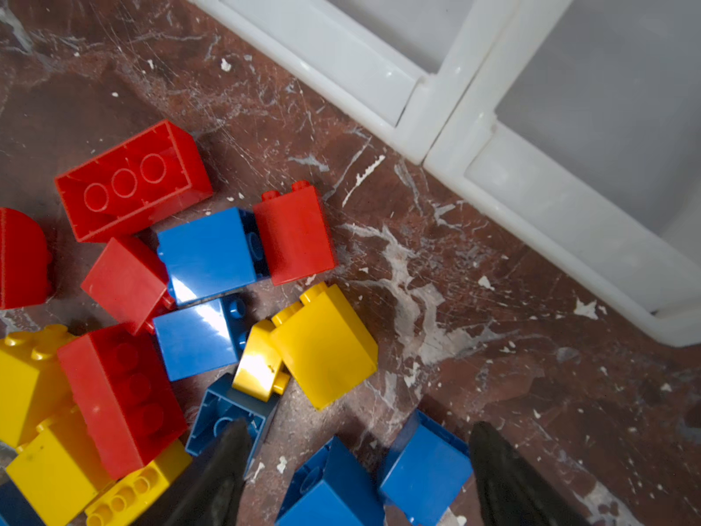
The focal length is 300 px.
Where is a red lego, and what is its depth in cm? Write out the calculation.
Pixel: (144, 179)
Edge pixels: (68, 217), (198, 152)
Size in pixels = √((198 - 68)² + (217 - 152)²) = 145 px
Actual size ≈ 7.0 cm
Depth = focal length × actual size / size in pixels = 300 × 7.0 / 145 = 14.5 cm
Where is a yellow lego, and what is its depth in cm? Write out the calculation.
Pixel: (326, 346)
Edge pixels: (287, 368), (359, 319)
Size in pixels = √((359 - 287)² + (368 - 319)²) = 87 px
Actual size ≈ 3.8 cm
Depth = focal length × actual size / size in pixels = 300 × 3.8 / 87 = 13.1 cm
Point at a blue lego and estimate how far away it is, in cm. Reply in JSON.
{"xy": [331, 495], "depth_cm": 13.0}
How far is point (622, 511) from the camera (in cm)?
14.9
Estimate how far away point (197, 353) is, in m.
0.15
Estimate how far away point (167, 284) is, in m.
0.15
